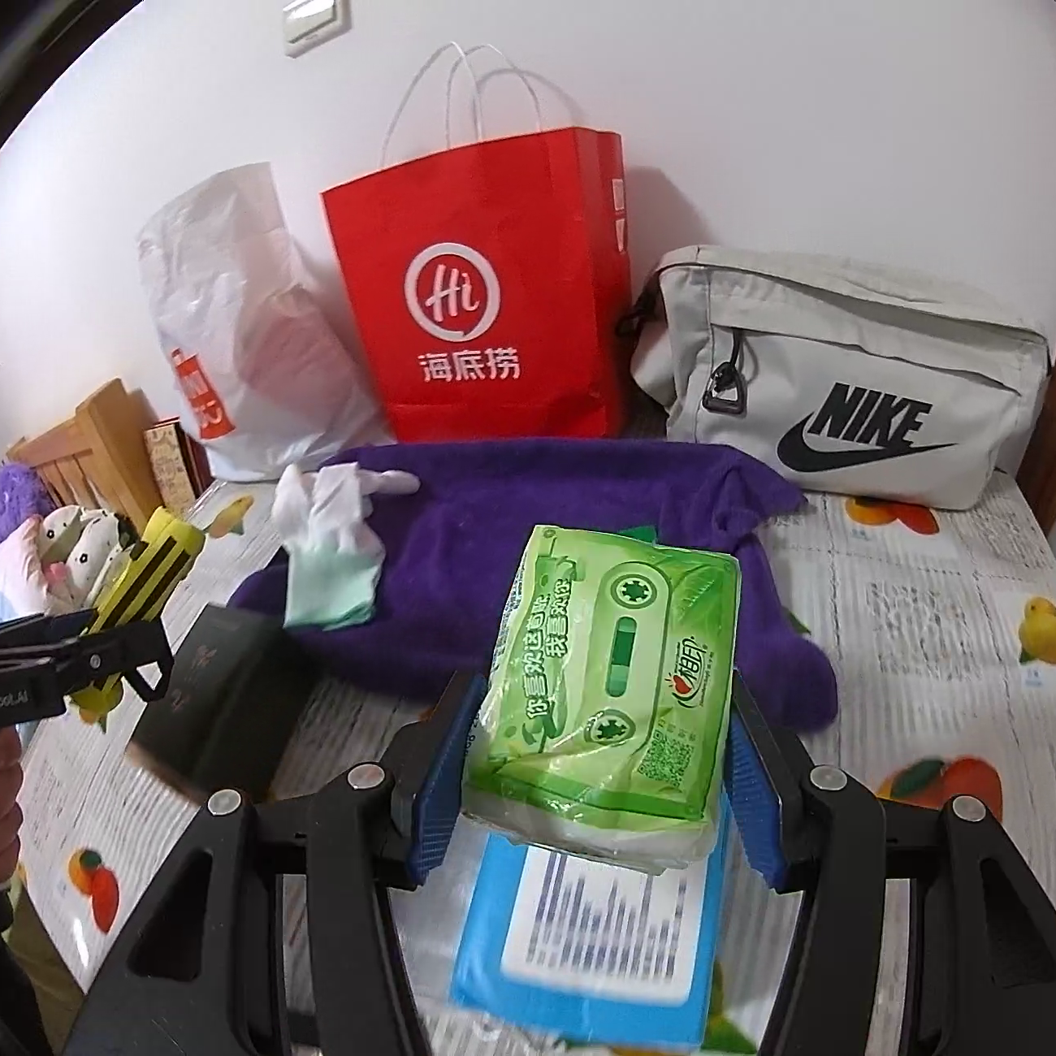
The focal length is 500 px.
How wide is the green packet @ (598,735) where the fingers would close on it? Reply in plain English.

The green packet @ (598,735) has a width of 4.9 cm.

What distance separates the green packet @ (598,735) from the camera? Reply in plain English.

The estimated depth of the green packet @ (598,735) from the camera is 9.0 cm.

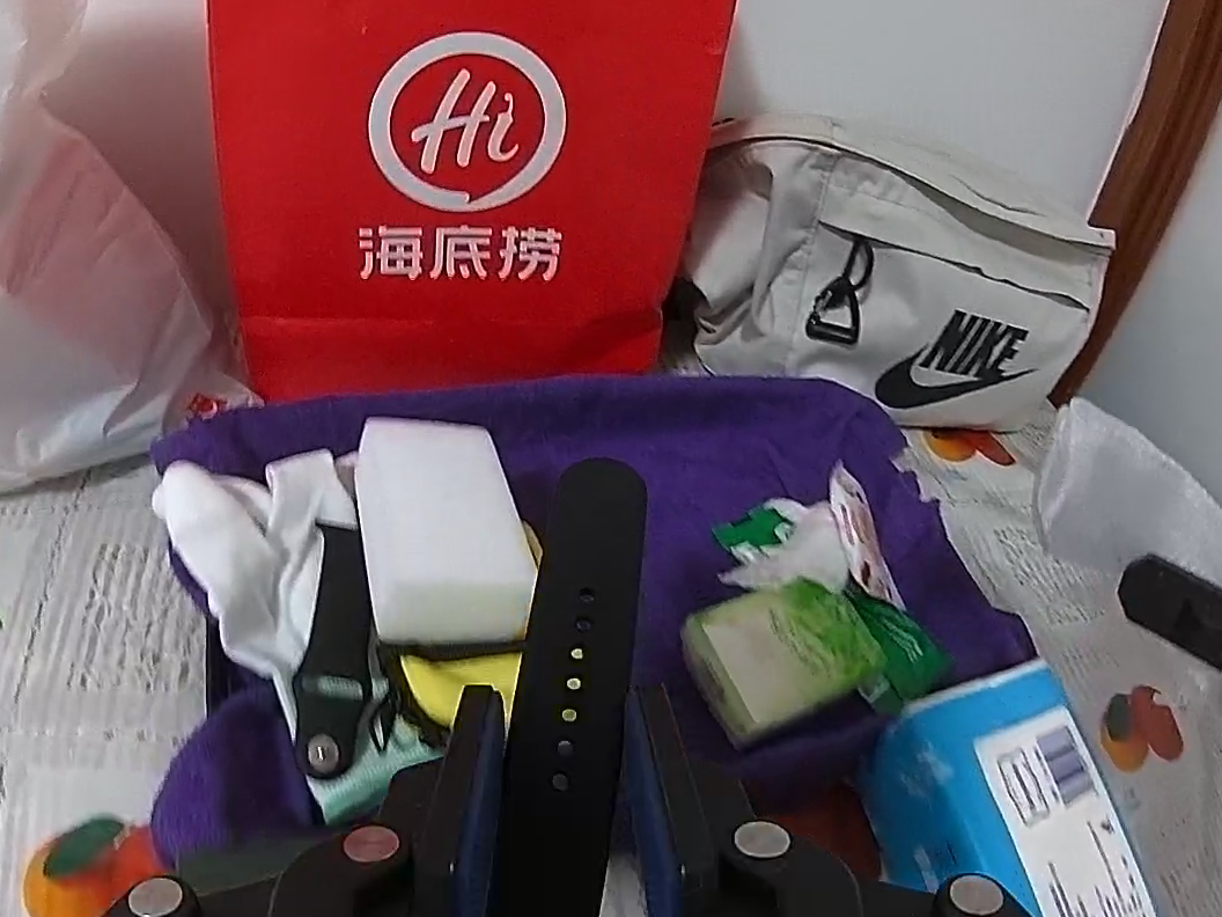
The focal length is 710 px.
How wide is the white block @ (441,529) where the fingers would close on it? Reply in plain English.

The white block @ (441,529) has a width of 5.4 cm.

What distance separates the red paper bag @ (466,74) from the camera? Reply in plain English.

The estimated depth of the red paper bag @ (466,74) from the camera is 25.2 cm.

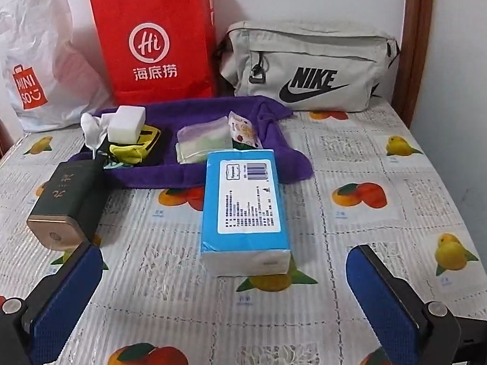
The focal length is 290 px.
How wide is the blue carton @ (243,229) where the fingers would close on it? Reply in plain English.

The blue carton @ (243,229) has a width of 8.6 cm.

What distance separates the purple towel @ (264,112) from the camera? Reply in plain English.

The estimated depth of the purple towel @ (264,112) from the camera is 51.7 cm.

